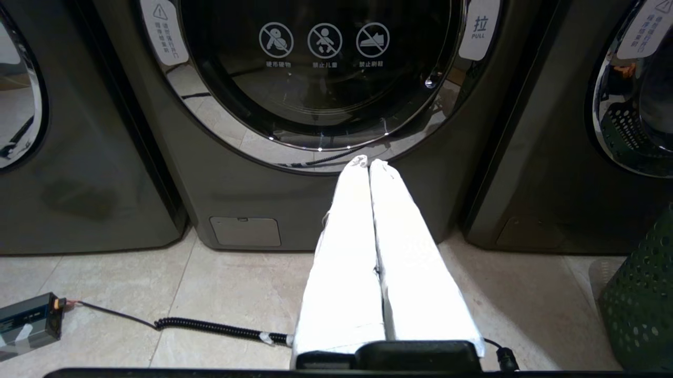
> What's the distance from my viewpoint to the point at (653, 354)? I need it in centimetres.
62.7 cm
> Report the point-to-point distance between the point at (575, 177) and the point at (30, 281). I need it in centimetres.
127.6 cm
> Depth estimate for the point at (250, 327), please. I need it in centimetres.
76.7 cm
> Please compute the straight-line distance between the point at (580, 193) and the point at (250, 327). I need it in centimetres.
77.9 cm
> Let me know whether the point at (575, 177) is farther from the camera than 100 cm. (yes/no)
No
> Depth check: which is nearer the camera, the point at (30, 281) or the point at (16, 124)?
The point at (16, 124)
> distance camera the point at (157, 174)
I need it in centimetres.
76.5 cm
